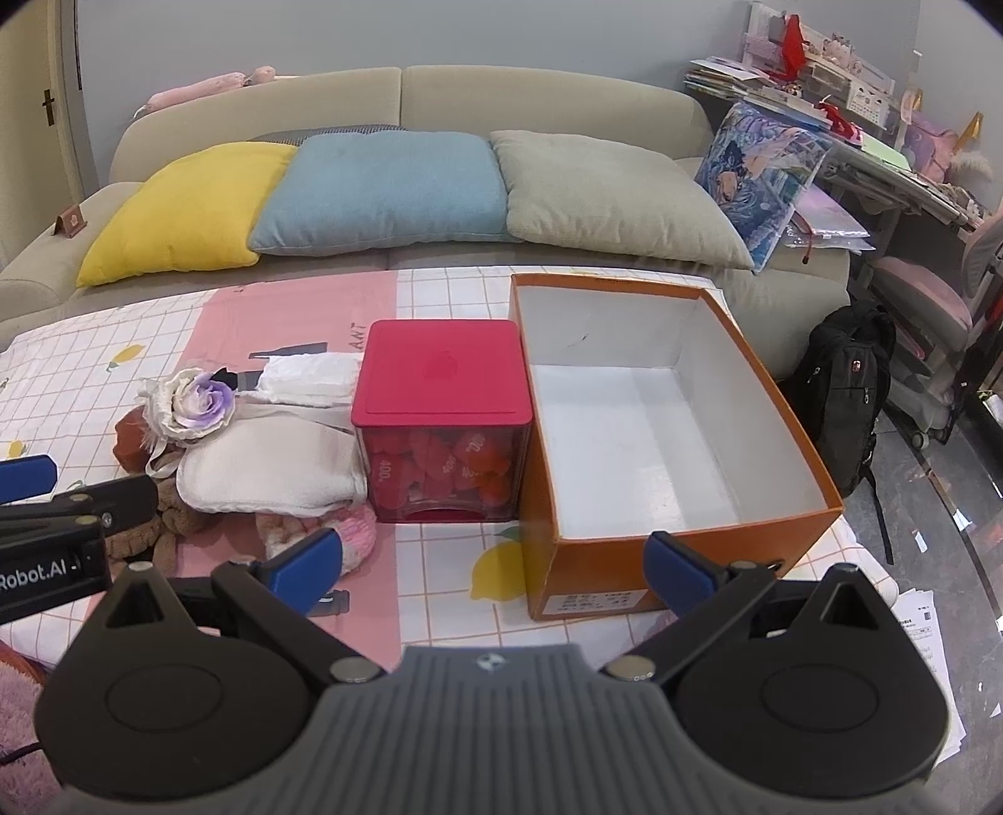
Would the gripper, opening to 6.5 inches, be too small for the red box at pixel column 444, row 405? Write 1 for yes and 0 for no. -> 0
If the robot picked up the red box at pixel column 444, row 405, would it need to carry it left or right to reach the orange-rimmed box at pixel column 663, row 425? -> right
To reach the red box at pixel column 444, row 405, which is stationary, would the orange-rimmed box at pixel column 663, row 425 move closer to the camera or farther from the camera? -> closer
